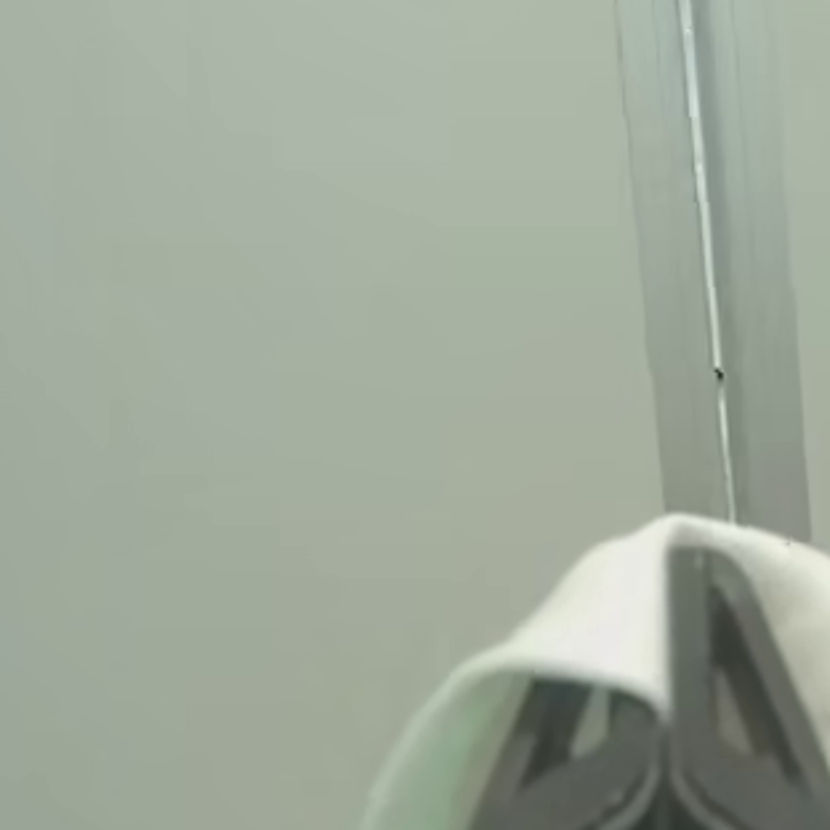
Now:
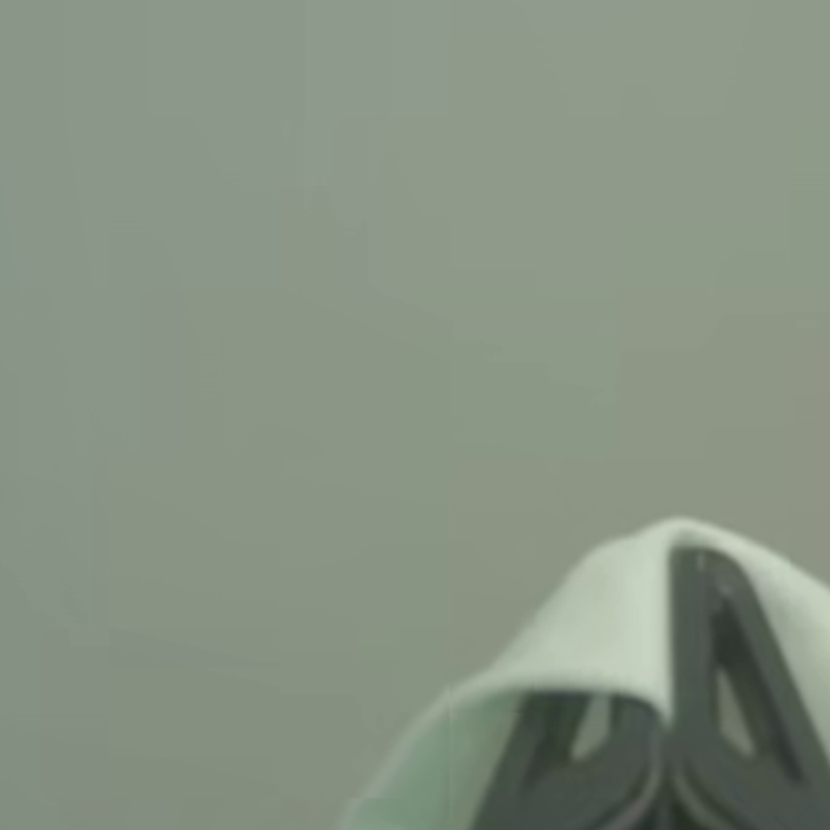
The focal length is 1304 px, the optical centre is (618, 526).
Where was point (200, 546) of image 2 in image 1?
out of view
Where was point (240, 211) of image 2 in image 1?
[104, 737]
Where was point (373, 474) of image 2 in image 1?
out of view
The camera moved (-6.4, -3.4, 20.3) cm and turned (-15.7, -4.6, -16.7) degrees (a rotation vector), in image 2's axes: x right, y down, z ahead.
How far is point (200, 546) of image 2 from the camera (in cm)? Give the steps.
In image 1: out of view, so can't triangulate
Depth ≈ 40.3 cm
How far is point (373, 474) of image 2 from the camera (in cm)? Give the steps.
In image 1: out of view, so can't triangulate
Depth ≈ 40.2 cm
